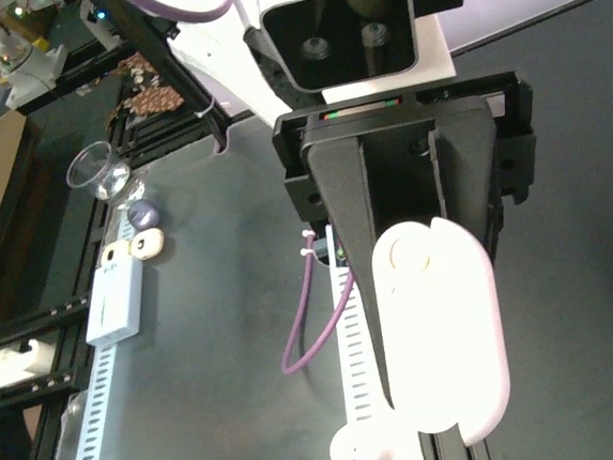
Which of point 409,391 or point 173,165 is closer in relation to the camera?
point 409,391

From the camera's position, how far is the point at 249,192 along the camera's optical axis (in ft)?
2.31

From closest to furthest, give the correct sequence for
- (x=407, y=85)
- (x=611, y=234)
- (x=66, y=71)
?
(x=407, y=85), (x=611, y=234), (x=66, y=71)

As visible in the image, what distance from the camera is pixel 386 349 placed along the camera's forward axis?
0.15m

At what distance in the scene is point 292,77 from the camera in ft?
0.51

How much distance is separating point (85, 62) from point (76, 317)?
0.75m

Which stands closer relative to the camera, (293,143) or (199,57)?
(293,143)

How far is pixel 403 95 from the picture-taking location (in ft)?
0.58

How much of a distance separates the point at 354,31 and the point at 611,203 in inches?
16.87

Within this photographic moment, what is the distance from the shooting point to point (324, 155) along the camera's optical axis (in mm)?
171

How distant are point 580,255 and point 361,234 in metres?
0.37

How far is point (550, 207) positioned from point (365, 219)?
394 mm

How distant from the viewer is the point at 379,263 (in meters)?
0.15

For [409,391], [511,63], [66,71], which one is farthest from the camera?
[66,71]

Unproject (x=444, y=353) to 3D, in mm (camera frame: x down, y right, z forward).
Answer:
(37, 42, 137)

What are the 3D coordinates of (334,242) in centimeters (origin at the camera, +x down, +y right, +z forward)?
(1.5, 3.6, 57.7)

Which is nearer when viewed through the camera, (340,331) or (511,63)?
(340,331)

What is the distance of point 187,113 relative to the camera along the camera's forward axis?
0.89 meters

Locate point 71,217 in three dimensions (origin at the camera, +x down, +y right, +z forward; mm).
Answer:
(-23, -440, 905)

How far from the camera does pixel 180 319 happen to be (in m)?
0.64

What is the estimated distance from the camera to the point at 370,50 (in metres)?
0.14

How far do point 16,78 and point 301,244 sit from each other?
990 millimetres

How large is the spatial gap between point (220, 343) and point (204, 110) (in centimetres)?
38.4
